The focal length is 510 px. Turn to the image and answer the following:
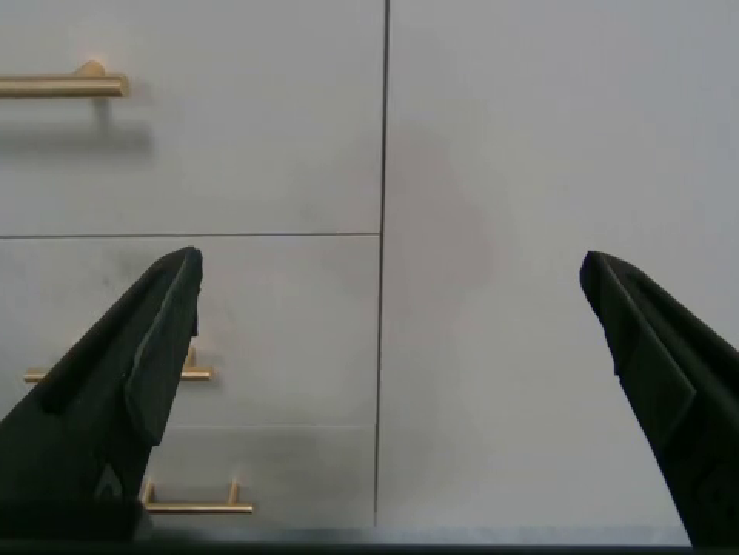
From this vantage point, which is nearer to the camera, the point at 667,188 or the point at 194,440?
the point at 667,188

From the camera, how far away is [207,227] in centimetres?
36.0

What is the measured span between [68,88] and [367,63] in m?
0.164

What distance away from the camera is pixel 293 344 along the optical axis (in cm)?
44.9

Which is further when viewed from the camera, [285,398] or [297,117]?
[285,398]

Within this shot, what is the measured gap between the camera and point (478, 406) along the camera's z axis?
54.7 cm

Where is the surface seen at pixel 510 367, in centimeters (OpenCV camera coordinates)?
(13.9, 8.9, 50.5)

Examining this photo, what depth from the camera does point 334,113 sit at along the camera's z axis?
1.021 ft

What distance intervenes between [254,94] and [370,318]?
21.3cm

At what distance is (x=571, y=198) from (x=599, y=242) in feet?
0.184

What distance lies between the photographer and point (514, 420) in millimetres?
565

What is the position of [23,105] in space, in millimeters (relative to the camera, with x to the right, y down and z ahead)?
(-203, -101, 289)

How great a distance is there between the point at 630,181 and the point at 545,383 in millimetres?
242

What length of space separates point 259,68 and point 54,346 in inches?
12.30

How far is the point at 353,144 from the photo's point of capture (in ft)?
1.071

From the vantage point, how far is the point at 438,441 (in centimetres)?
58.1

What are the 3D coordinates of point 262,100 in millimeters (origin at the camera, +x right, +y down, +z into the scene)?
(-65, -106, 302)

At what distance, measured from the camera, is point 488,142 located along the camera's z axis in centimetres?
33.4

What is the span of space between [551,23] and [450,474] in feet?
1.684

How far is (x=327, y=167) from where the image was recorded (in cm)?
33.6
